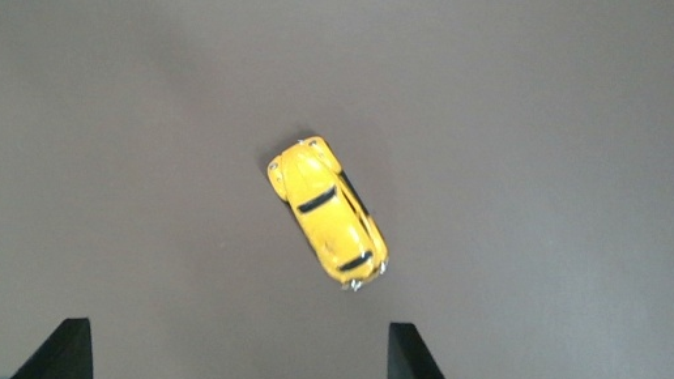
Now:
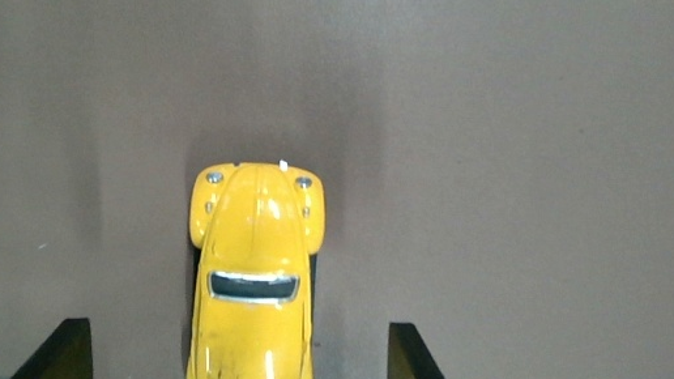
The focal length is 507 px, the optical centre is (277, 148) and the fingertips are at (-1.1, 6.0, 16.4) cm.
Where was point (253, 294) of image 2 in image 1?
[319, 203]
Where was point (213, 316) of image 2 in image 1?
[309, 222]
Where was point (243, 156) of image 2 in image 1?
[280, 148]
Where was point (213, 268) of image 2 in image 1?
[297, 204]
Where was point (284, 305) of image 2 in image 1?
[335, 200]
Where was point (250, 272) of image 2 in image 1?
[312, 195]
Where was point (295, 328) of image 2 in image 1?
[347, 207]
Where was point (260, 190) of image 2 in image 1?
[296, 158]
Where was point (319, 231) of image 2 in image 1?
[334, 160]
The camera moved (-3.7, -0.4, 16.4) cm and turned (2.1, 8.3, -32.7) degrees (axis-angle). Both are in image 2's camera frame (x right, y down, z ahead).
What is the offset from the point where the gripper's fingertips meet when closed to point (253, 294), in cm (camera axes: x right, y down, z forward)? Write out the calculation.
Same point in image 1: (319, 203)
Lens distortion: small
With the camera's turn undone = (319, 203) rotated by (-2.1, -8.3, 32.7) degrees = (207, 215)
Parallax in y = 215 - 294 = -79 px
Pixels from centre = 215 - 148 = 67 px
Depth = (focal length * move down - pixels from centre * move ahead) / parallax = (507 * (-0.4) - 67 * 16.4) / (-79) = (-202.8 - 1098.8) / (-79) = -1301.6 / (-79) = 16.5 cm
Right of the camera = (x - centre x) * depth / focal length = (253 - 277) * 16.5 / 507 = -0.8 cm
Down from the camera = (y - centre y) * depth / focal length = (294 - 148) * 16.5 / 507 = 4.8 cm
Offset = (right, down, depth) - fingertips = (-0.8, 4.8, 16.5) - (-1.1, 6.0, 16.4) = (0.3, -1.2, 0.1) cm
Would the fingertips close on that exact spot? maybe
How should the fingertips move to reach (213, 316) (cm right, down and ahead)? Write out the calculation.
Same point in image 1: (309, 222)
Lens distortion: small
With the camera's turn undone = (309, 222) rotated by (-2.1, -8.3, 32.7) degrees = (188, 226)
Parallax in y = 226 - 316 = -90 px
Pixels from centre = 226 - 148 = 78 px
Depth = (focal length * move down - pixels from centre * move ahead) / parallax = (507 * (-0.4) - 78 * 16.4) / (-90) = (-202.8 - 1279.2) / (-90) = -1482 / (-90) = 16.5 cm
Right of the camera = (x - centre x) * depth / focal length = (213 - 277) * 16.5 / 507 = -2.1 cm
Down from the camera = (y - centre y) * depth / focal length = (316 - 148) * 16.5 / 507 = 5.5 cm
Offset = (right, down, depth) - fingertips = (-2.1, 5.5, 16.5) - (-1.1, 6.0, 16.4) = (-1.0, -0.5, 0.1) cm
Would the fingertips close on that exact spot? yes
